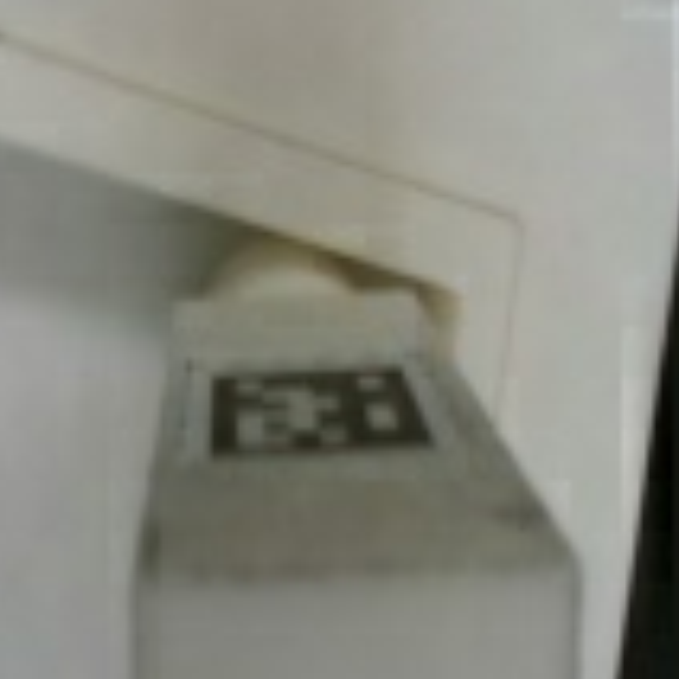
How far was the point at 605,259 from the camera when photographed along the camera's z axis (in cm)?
14.0

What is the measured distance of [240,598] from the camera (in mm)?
67

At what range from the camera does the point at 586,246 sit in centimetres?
13.9

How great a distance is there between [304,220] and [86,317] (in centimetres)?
4.3

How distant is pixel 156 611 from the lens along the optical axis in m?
0.067

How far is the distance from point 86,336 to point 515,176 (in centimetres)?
6.7

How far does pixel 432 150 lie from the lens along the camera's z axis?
0.446 feet

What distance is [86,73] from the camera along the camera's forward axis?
12.9 cm

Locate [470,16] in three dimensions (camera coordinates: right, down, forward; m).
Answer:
(0.017, -0.024, 0.135)

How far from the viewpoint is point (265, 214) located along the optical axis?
0.435 feet

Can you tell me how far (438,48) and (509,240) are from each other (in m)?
0.017

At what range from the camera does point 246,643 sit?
6.7cm

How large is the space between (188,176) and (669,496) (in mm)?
88

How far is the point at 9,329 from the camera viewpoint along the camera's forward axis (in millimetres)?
156

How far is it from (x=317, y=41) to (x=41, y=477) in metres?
0.062

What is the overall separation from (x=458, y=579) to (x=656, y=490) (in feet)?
0.365

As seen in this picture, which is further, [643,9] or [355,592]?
[643,9]

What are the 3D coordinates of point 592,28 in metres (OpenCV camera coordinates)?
(0.033, -0.023, 0.137)

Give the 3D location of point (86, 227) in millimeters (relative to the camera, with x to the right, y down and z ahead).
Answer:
(-39, -10, 156)
